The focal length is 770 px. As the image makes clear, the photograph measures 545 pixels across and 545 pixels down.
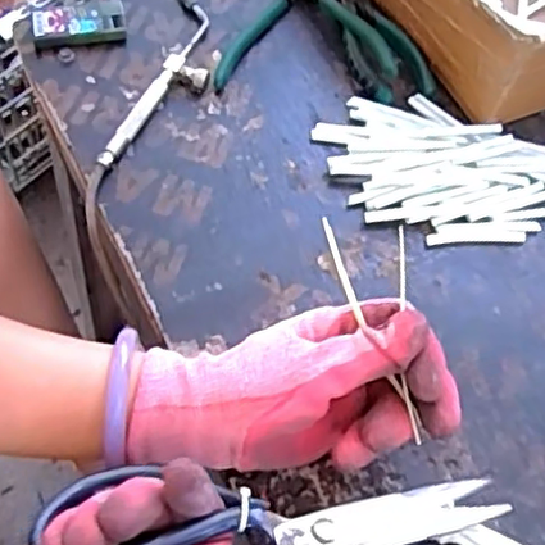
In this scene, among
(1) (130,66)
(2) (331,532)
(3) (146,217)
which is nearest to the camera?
(2) (331,532)

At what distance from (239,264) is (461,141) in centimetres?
17.3

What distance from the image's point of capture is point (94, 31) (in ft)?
1.755

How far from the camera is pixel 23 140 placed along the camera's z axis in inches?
38.57

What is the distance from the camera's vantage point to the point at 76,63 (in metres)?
0.529

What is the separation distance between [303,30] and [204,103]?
0.105m

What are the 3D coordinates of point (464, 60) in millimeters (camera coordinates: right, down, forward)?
(129, -144, 513)

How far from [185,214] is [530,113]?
0.849 ft

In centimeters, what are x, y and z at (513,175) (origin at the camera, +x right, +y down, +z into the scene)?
(15.7, -6.7, 51.5)

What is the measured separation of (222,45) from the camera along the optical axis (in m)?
0.554

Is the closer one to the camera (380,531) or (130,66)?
(380,531)

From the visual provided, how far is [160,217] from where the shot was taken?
0.477 metres

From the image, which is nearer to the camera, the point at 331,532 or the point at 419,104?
the point at 331,532

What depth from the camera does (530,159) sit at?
0.524m

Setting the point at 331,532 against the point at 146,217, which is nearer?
the point at 331,532

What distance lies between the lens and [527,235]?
505 millimetres

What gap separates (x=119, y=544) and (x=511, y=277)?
11.05 inches

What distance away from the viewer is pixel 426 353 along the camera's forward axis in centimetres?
37.0

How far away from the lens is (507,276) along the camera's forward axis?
49.0cm

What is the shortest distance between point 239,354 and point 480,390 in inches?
5.98

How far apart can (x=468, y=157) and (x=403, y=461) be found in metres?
0.199

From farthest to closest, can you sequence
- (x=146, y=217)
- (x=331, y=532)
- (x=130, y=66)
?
(x=130, y=66)
(x=146, y=217)
(x=331, y=532)

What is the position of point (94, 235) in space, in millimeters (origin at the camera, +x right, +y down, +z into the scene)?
(-111, -25, 479)
